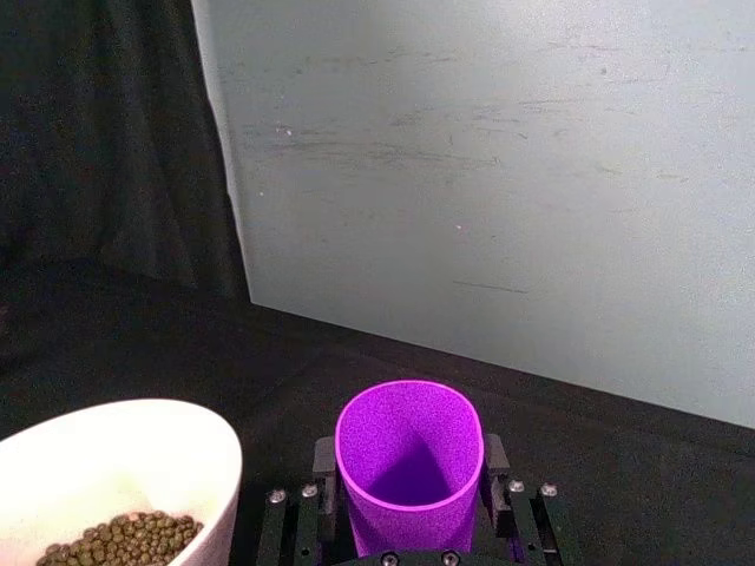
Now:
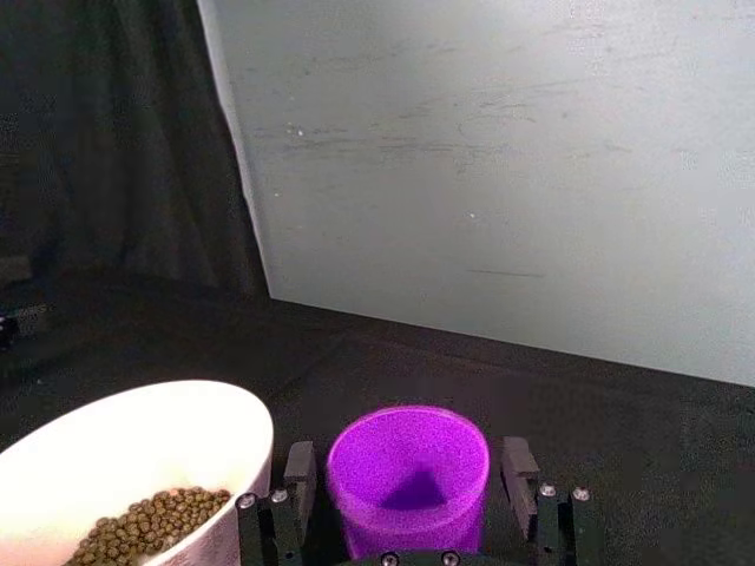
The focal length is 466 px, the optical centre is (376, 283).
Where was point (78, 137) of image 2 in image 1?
[55, 123]
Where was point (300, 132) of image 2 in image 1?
[288, 132]
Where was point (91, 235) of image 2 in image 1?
[64, 225]
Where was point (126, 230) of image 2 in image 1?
[102, 222]
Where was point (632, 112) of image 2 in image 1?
[624, 135]
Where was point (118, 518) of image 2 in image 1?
[71, 544]
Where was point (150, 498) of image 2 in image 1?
[107, 522]
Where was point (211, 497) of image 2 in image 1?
[174, 523]
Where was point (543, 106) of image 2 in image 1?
[536, 123]
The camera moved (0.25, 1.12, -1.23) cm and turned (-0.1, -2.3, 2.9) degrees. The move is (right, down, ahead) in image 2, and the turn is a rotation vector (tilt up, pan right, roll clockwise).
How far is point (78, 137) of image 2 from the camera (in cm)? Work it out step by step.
Same point in image 1: (55, 123)
Lens distortion: small
Corrected for the turn = (55, 123) rotated by (0.1, 2.3, -2.9) degrees = (74, 142)
Disparity in y = 142 − 137 = 5 px, too small to triangulate
Estimated depth ≈ 74.2 cm
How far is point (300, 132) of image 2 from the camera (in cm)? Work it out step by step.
Same point in image 1: (288, 132)
Lens distortion: small
Corrected for the turn = (288, 132) rotated by (0.1, 2.3, -2.9) degrees = (300, 136)
Disparity in y = 136 − 132 = 4 px, too small to triangulate
Estimated depth ≈ 82.0 cm
